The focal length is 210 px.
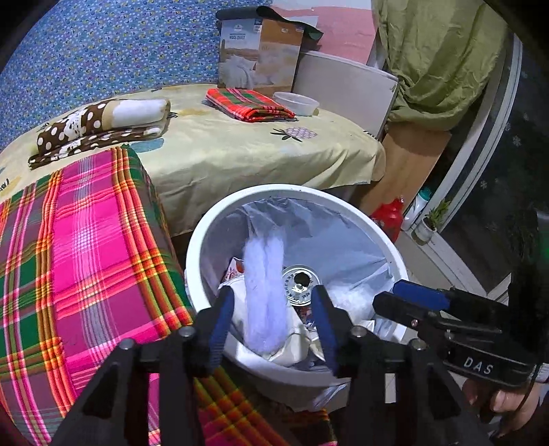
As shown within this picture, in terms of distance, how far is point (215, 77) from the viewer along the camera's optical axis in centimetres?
105.1

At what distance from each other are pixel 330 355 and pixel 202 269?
0.138m

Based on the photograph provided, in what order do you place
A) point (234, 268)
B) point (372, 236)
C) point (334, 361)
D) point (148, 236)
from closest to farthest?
1. point (334, 361)
2. point (148, 236)
3. point (372, 236)
4. point (234, 268)

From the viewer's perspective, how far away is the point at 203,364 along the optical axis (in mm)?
65

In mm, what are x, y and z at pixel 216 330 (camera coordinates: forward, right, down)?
(84, -24, 41)

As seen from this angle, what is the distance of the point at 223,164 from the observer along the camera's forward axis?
1.539 ft

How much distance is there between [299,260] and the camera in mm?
333

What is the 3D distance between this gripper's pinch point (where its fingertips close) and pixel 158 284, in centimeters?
9.8

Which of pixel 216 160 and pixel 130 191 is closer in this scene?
pixel 130 191

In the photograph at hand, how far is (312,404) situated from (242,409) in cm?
13.4

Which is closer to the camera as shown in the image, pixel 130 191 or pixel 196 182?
pixel 130 191

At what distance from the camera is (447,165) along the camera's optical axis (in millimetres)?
738

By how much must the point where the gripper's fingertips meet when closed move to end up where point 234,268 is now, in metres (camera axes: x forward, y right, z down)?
(0.160, -0.051, 0.009)

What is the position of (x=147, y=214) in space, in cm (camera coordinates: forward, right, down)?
(20.7, -13.9, -2.5)

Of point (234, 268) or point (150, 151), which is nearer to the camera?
point (234, 268)

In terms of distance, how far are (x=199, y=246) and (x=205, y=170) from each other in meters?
0.317

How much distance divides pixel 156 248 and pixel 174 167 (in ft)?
0.973

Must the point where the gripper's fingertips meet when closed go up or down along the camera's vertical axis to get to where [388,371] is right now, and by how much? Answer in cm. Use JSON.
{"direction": "down", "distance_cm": 1.9}

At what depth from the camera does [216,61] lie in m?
0.964

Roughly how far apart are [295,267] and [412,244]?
3.192 ft

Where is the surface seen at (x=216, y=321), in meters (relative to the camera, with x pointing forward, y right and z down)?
(0.087, -0.024, 0.037)

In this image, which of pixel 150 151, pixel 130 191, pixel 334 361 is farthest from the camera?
pixel 150 151

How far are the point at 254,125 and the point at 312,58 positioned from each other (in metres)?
0.748

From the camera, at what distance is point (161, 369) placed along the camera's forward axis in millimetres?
54

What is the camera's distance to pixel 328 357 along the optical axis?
0.260ft

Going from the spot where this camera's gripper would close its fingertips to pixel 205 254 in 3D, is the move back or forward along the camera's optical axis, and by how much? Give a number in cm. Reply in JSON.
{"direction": "forward", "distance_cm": 7.1}

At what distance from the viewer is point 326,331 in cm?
8.8
